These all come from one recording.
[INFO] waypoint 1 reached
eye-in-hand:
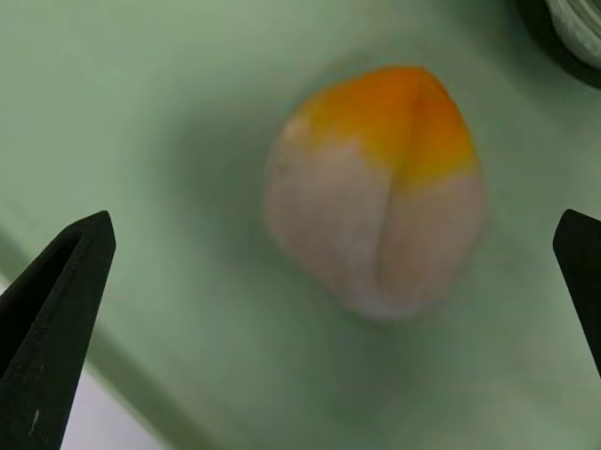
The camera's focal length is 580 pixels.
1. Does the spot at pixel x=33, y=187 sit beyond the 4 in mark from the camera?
Yep
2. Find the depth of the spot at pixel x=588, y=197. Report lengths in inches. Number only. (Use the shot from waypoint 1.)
6.6
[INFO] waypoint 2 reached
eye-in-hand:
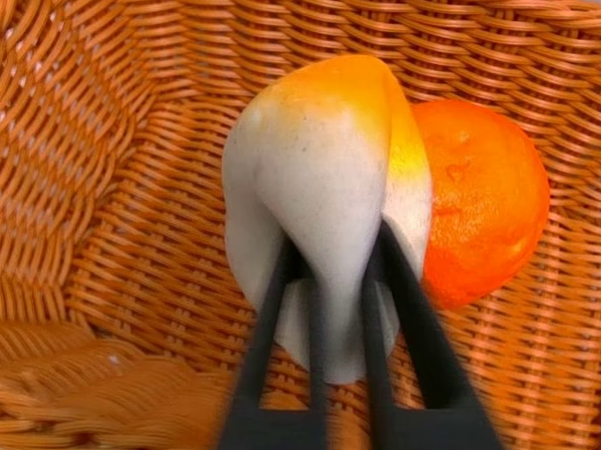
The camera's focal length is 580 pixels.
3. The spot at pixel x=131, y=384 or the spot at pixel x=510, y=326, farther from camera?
spot at pixel x=510, y=326
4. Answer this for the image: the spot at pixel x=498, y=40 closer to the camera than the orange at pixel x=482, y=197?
Nope
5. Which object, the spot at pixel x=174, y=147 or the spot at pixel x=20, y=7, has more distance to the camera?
spot at pixel x=174, y=147
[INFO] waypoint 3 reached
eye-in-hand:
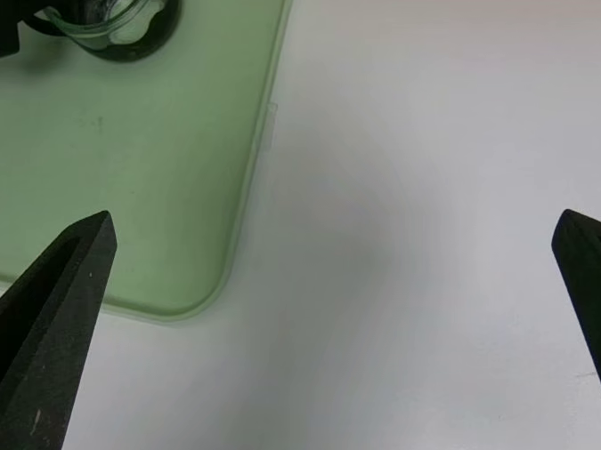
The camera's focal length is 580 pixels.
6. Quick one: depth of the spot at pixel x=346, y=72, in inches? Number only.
13.8
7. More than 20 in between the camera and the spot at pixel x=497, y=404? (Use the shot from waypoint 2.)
Nope
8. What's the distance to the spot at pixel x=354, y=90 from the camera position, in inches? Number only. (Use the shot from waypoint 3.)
13.7
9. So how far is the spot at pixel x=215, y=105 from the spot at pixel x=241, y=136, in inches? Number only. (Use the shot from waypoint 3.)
1.1
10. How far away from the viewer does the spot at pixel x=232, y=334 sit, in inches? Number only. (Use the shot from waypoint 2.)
9.1
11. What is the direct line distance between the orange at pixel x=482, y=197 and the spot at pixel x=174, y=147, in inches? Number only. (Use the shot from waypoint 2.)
5.7
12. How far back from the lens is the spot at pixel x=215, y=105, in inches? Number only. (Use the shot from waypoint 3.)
14.1
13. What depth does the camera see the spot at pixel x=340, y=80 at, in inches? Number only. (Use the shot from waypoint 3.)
13.8
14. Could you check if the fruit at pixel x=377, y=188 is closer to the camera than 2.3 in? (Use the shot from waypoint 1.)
Nope
